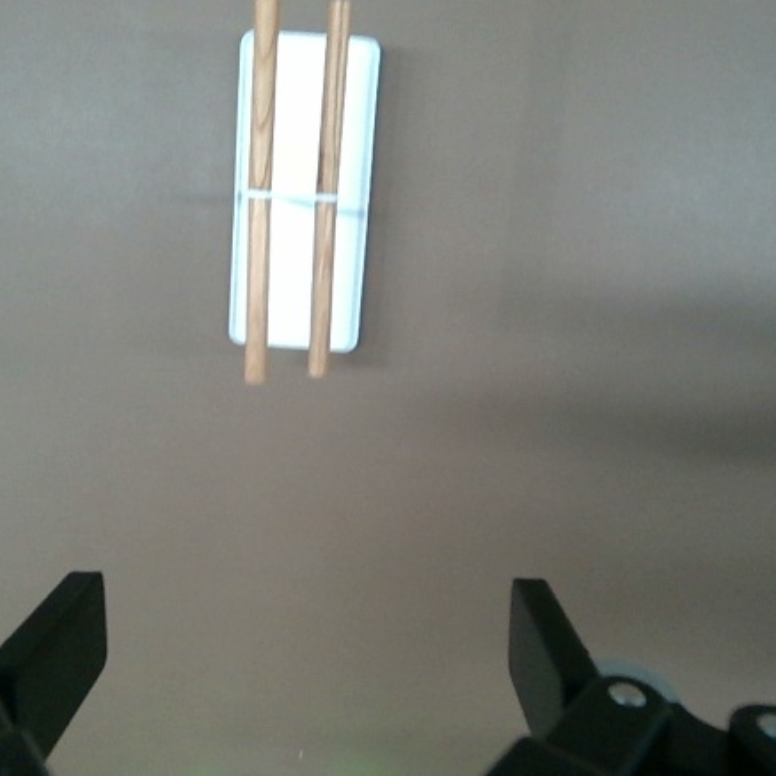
Along where the gripper points, the separation between its tips and the rack at (300, 174) is 39.2 cm.
The rack at (300, 174) lies to the gripper's left.
In the gripper frame, the rack at (300, 174)'s up/down displacement from the approach line is 17.2 cm up.
